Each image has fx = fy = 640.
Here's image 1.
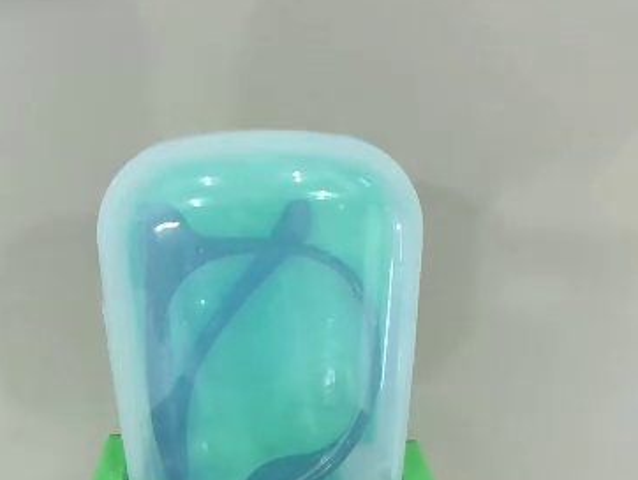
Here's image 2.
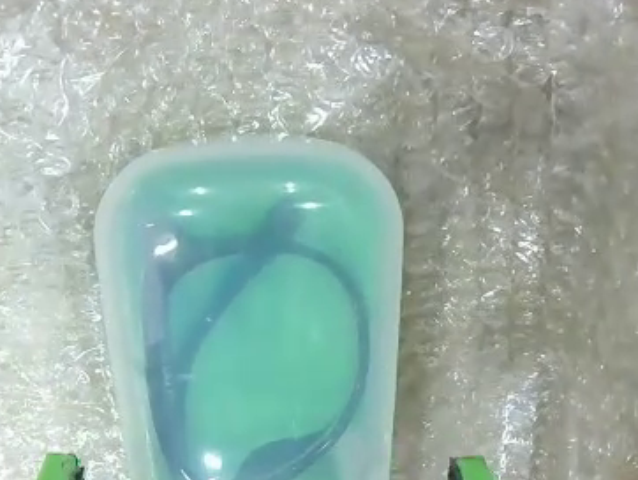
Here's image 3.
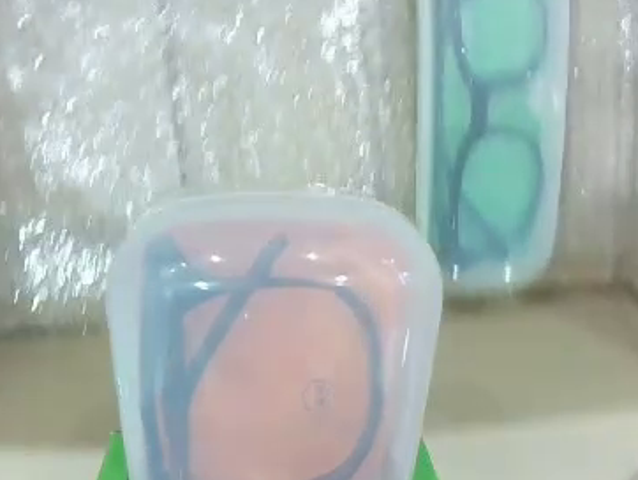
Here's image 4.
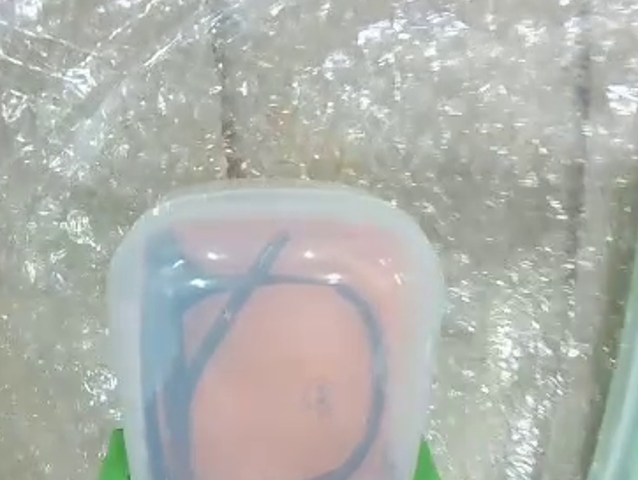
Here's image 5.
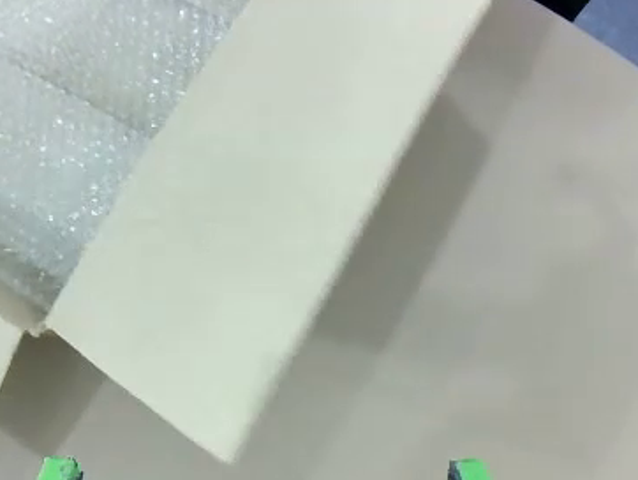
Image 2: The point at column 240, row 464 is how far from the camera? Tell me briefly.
It's 134 millimeters away.
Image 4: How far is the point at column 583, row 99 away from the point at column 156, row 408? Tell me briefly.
127 millimeters or so.
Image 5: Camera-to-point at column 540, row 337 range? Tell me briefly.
Depth: 392 millimeters.
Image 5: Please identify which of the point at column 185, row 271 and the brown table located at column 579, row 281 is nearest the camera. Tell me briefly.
The point at column 185, row 271 is in front.
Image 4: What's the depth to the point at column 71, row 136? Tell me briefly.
Around 163 millimeters.
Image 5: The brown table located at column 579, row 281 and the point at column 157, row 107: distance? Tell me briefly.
My estimate is 300 millimeters.
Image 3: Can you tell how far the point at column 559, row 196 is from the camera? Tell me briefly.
Approximately 287 millimeters.
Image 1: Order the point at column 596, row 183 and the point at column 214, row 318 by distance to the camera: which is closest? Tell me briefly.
Should be the point at column 214, row 318.
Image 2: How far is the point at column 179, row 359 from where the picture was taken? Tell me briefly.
I'd say 128 millimeters.
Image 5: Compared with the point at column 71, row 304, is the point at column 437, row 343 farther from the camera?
Yes.
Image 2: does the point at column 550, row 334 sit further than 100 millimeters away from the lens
Yes.
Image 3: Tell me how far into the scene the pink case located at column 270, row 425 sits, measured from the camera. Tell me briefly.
The depth is 112 millimeters.
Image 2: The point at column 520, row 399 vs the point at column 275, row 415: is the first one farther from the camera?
Yes.
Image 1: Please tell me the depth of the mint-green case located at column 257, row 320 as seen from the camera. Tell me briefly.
It's about 112 millimeters away.
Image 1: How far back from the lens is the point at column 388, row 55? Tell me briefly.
Close to 206 millimeters.
